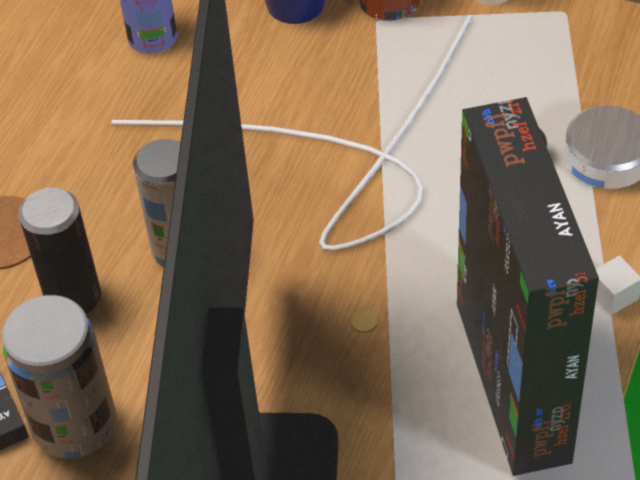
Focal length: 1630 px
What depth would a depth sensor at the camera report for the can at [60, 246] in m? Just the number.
1.43
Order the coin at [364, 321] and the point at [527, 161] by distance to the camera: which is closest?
point at [527, 161]
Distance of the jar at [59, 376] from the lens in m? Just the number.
1.32
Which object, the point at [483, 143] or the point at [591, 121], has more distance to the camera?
point at [591, 121]
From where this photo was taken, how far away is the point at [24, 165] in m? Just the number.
1.64
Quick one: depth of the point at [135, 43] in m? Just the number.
1.71
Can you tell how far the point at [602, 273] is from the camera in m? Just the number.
1.48
